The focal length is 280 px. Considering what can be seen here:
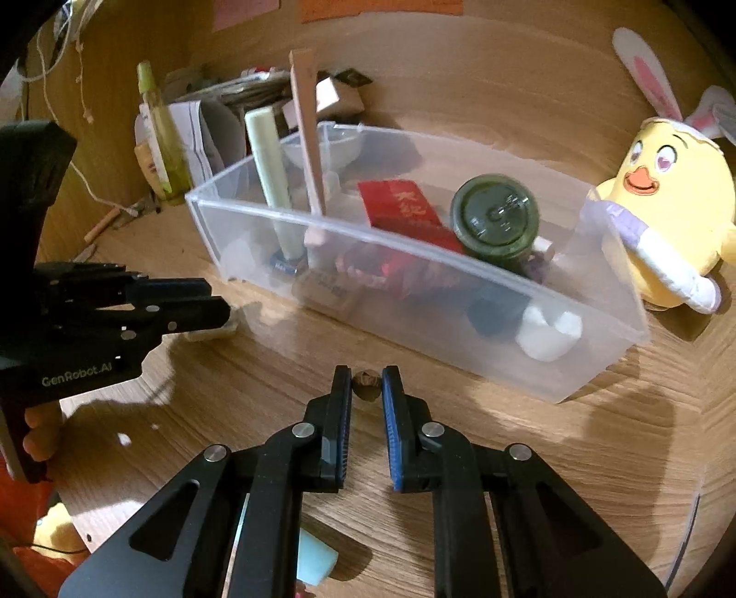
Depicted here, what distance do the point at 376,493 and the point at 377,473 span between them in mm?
10

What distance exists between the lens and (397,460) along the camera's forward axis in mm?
68

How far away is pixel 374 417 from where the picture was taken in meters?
0.14

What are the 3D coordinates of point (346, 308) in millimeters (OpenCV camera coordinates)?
(-9, 1, 162)

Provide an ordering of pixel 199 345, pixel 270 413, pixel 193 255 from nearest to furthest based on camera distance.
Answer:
pixel 270 413, pixel 199 345, pixel 193 255

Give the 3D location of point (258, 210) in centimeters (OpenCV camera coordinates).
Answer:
(-5.2, -4.7, 12.9)

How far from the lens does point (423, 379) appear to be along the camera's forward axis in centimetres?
15.0

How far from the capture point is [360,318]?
162 millimetres

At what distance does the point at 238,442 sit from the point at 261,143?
0.16 metres

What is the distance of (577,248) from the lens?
7.32 inches

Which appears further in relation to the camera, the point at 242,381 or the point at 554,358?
the point at 242,381

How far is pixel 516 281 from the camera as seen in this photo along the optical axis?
0.09 metres

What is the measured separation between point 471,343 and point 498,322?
0.02m

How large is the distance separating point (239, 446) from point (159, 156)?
1.184 feet

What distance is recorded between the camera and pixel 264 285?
0.19 meters

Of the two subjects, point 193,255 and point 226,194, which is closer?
point 226,194

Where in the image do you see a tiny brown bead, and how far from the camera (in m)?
(366, 382), 0.119 m

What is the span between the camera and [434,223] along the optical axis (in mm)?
203
